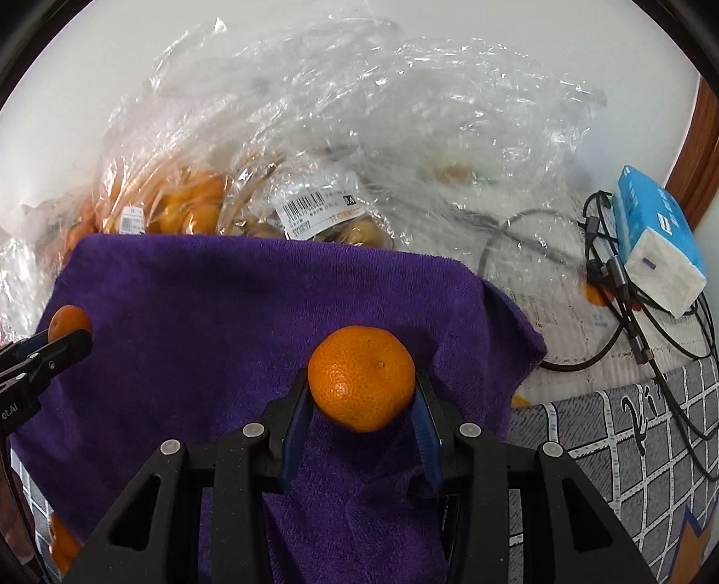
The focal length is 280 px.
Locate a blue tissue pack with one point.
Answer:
(655, 240)

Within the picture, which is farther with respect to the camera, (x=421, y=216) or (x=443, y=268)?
(x=421, y=216)

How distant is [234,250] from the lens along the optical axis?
14.5 cm

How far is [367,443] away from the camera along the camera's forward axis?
110 mm

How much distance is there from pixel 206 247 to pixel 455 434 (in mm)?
155

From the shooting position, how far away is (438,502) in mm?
80

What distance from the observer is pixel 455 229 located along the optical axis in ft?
0.557

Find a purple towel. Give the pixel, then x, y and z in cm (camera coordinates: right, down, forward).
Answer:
[241,313], at (-6.7, 1.2, 15.1)

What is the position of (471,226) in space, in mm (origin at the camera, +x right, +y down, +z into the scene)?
(73, -43, 173)

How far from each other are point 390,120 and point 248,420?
0.629 feet

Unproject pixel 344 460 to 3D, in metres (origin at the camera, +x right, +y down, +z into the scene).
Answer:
(-0.006, 0.072, 0.107)

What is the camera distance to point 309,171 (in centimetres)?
15.9

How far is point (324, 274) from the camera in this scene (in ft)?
0.452

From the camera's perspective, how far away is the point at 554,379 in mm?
122

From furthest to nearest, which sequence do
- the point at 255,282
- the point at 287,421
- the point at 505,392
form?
the point at 255,282 → the point at 505,392 → the point at 287,421

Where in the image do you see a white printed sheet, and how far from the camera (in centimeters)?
[563,323], 14.2 centimeters

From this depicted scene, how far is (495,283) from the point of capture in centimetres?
15.6

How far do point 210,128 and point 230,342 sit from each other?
0.177 m

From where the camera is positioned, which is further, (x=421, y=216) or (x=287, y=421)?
(x=421, y=216)

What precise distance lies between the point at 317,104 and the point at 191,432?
21.7 centimetres
